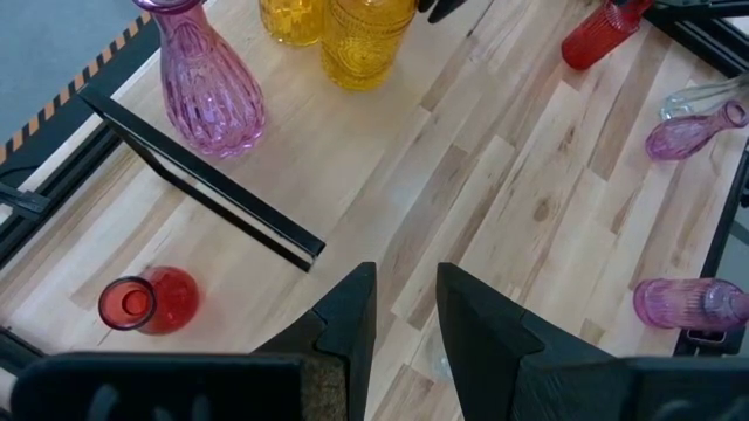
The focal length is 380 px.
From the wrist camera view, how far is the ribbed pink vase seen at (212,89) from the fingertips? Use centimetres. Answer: 20 centimetres
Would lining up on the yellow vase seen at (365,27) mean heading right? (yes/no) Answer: No
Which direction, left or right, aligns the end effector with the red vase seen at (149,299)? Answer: Left
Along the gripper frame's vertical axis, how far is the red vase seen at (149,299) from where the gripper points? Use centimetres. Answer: Down: 12 centimetres
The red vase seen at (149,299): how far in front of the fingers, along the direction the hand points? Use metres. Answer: 0.17 metres
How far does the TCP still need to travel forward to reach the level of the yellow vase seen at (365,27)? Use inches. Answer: 8 inches
